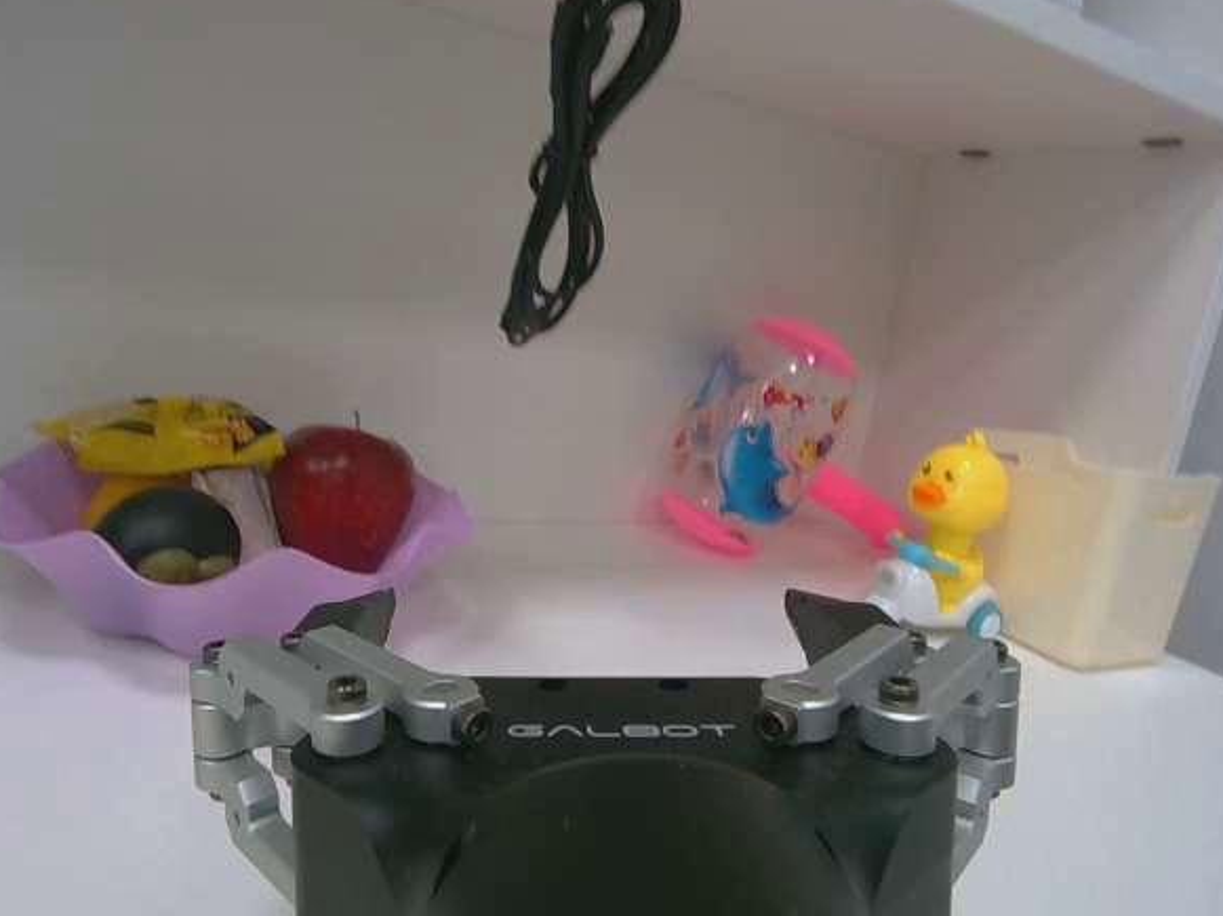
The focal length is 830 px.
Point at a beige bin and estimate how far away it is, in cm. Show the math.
Position in the image: (1093, 548)
Opposite edges: (1052, 657), (1101, 469)
Size in pixels = sqrt((1101 - 1052)**2 + (657 - 469)**2) = 194 px
Physical size ~ 12.1 cm
Distance from the camera = focal length * physical size / size in pixels = 830 * 12.1 / 194 = 51.8 cm
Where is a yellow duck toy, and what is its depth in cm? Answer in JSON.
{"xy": [929, 588], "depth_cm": 50.8}
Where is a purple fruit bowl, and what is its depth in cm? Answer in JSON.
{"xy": [255, 601], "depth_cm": 32.8}
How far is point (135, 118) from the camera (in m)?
0.463
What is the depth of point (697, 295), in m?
0.651
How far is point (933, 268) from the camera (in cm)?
71.9
